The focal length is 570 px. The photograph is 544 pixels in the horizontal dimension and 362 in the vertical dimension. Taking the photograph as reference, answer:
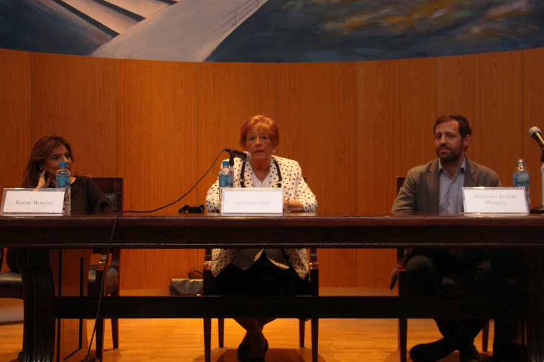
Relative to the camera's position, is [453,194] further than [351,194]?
No

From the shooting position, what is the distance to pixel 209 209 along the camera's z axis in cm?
278

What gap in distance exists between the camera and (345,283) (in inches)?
187

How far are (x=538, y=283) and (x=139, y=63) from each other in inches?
142

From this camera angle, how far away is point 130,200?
477 centimetres

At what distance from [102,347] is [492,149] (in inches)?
126

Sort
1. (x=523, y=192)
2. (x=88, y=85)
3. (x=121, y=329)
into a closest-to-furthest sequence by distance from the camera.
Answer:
1. (x=523, y=192)
2. (x=121, y=329)
3. (x=88, y=85)

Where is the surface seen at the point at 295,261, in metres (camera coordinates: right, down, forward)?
(0.12, 0.41, 2.95)

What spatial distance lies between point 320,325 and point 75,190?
1895mm

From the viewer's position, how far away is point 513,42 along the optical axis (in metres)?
5.03

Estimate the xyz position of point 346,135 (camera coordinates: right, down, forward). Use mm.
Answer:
(623, -380, 4799)

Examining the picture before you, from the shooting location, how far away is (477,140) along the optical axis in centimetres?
452

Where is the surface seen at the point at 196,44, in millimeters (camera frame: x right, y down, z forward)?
(-723, -1303, 5477)

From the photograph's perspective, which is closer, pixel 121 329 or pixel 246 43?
pixel 121 329

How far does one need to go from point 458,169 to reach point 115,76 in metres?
2.93

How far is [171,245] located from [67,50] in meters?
3.90

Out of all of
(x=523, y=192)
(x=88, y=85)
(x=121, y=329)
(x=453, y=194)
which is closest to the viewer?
(x=523, y=192)

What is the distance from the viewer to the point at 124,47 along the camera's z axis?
5.38m

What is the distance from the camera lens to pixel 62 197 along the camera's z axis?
2082 millimetres

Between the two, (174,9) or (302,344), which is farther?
(174,9)

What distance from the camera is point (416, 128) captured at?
15.4 feet

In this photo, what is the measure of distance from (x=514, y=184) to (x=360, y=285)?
2.28 m

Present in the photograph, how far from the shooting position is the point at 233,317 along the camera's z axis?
2.37 m
